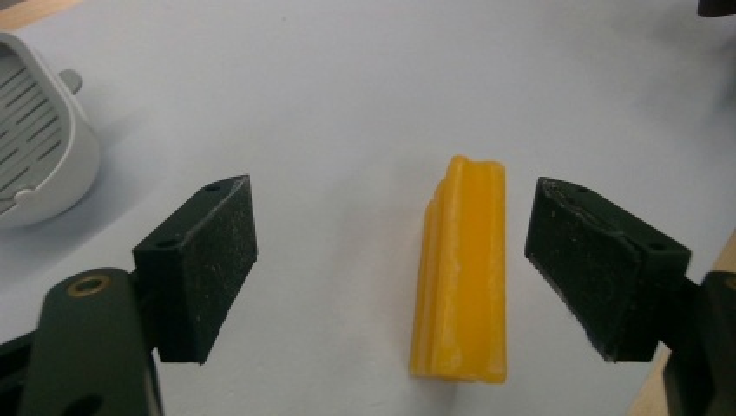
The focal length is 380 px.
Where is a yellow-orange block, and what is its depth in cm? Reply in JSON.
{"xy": [459, 349], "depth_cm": 15.5}
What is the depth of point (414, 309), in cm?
22.8
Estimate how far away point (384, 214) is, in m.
0.254
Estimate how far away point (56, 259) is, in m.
0.227
